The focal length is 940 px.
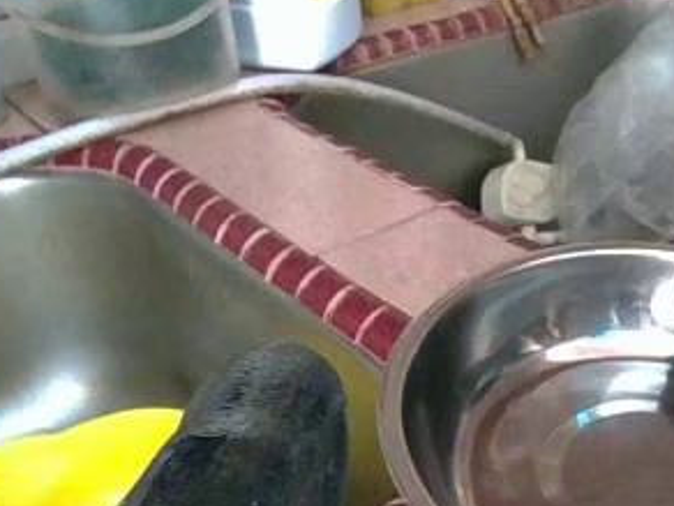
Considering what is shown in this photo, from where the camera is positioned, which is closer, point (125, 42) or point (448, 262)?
point (448, 262)

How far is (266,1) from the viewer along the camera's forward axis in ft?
1.738

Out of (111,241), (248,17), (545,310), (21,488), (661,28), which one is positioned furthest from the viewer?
(661,28)

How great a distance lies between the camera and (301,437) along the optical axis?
85 mm

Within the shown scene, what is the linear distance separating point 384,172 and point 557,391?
6.85 inches

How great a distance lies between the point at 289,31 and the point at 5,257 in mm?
190

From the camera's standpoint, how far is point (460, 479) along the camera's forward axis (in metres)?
0.254

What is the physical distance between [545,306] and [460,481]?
0.069m

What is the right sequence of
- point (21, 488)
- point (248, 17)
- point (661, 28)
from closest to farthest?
point (21, 488) → point (248, 17) → point (661, 28)

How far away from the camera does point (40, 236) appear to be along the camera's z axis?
0.484m

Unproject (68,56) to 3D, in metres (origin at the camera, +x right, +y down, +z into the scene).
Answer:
(-0.122, -0.090, 0.467)

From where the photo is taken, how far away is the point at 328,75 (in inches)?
21.31

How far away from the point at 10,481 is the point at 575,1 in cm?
48.7

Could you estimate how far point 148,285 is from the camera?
18.51 inches

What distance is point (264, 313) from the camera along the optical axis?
1.255 feet

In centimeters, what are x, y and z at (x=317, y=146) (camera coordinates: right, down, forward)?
(-0.8, -5.0, 45.9)

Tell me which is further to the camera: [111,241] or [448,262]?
[111,241]

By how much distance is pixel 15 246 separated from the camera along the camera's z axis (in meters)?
0.484

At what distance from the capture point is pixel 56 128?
0.496 m

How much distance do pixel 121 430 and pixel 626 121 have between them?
383 mm

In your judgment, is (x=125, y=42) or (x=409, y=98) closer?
(x=125, y=42)

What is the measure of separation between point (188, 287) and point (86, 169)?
0.085m

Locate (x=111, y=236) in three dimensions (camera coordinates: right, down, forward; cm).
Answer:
(-10.6, -0.7, 47.5)
